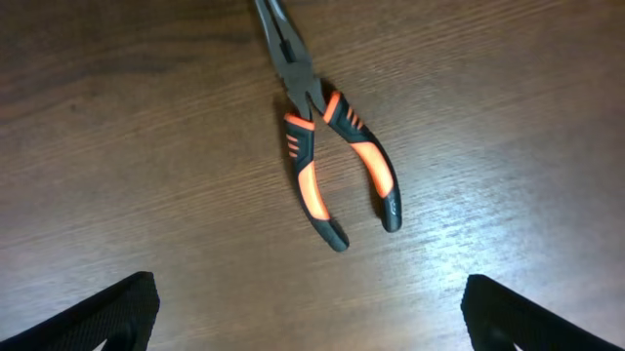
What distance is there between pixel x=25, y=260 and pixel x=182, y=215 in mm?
117 mm
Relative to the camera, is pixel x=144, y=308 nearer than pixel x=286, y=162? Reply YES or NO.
YES
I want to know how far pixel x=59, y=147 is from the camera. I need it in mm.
192 mm
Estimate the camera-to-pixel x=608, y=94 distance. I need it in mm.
184 mm
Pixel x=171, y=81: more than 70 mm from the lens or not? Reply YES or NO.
YES
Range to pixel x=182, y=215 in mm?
206 mm
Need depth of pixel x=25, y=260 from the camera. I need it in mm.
216 mm
